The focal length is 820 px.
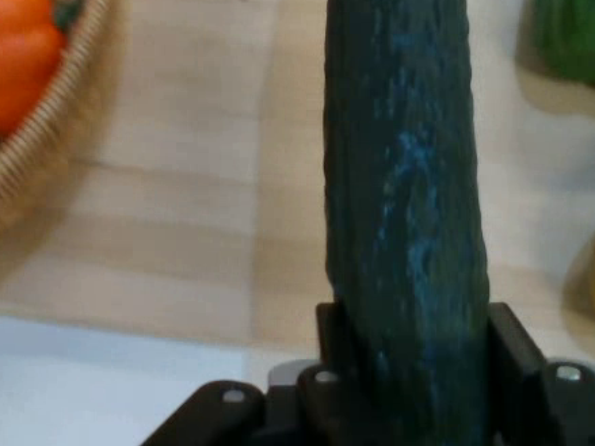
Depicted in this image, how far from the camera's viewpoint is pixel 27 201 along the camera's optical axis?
1.094ft

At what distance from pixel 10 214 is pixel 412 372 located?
22.3cm

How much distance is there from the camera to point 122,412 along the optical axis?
13.87 inches

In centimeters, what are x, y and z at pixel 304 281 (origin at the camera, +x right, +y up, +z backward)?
(0.3, -2.6, -36.0)

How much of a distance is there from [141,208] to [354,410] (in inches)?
10.46

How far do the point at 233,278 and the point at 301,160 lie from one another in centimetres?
6.3

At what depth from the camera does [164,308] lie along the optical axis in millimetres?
361

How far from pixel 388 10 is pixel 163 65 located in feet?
0.784

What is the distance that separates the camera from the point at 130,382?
0.356m

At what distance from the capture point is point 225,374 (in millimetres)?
353

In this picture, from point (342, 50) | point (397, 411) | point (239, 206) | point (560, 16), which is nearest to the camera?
point (397, 411)

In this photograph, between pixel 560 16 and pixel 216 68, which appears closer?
pixel 560 16

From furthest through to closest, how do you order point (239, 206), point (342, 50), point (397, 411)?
point (239, 206) → point (342, 50) → point (397, 411)

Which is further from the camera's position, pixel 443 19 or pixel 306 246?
pixel 306 246

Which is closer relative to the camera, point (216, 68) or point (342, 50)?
point (342, 50)

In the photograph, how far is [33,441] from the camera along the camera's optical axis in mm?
351

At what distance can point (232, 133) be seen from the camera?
38.2 centimetres

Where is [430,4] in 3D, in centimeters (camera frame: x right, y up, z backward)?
(2.8, 4.6, -17.4)

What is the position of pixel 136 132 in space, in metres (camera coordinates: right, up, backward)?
(-0.076, 0.043, -0.385)

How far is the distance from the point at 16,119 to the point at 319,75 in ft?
0.461

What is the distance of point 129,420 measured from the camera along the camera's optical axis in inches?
13.83

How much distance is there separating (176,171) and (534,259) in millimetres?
163

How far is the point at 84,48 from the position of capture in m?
0.312
